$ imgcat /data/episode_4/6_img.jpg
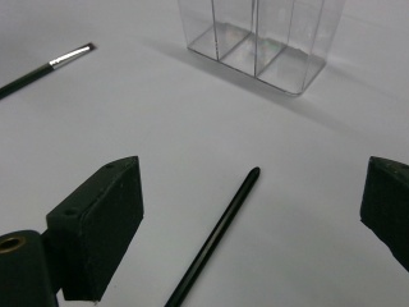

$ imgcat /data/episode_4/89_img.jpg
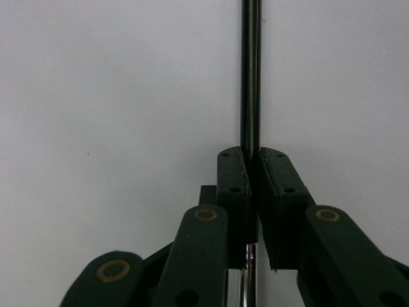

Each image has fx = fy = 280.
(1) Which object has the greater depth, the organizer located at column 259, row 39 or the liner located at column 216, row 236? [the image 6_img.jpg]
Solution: organizer
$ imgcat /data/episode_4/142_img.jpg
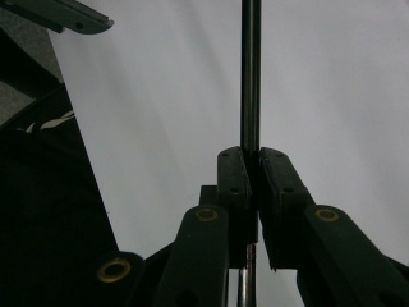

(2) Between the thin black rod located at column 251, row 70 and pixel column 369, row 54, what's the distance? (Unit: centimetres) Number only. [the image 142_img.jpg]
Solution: 16.7
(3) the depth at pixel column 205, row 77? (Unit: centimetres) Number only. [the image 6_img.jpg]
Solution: 25.3
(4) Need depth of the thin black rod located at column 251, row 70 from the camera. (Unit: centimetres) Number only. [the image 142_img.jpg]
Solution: 8.4
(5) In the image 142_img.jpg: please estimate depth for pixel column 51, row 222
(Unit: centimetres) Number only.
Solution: 27.5
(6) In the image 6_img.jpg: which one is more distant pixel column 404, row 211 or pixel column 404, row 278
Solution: pixel column 404, row 278
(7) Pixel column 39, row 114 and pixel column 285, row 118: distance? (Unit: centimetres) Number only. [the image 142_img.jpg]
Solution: 39.9
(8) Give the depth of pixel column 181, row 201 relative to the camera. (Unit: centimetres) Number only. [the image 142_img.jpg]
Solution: 22.2
